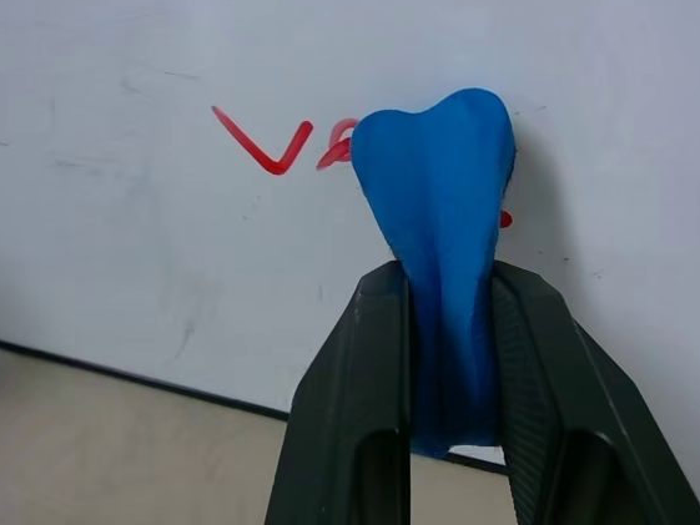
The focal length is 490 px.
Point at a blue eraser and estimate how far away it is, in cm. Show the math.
Pixel: (434, 168)
Opposite edges: (424, 111), (495, 442)
Size in pixels = √((495 - 424)² + (442 - 111)²) = 339 px
Actual size ≈ 6.3 cm
Depth = focal length × actual size / size in pixels = 490 × 6.3 / 339 = 9.1 cm
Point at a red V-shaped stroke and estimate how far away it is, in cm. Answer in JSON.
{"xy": [273, 166], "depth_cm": 14.6}
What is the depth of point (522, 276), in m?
0.09
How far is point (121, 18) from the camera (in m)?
0.14
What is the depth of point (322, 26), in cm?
12.4
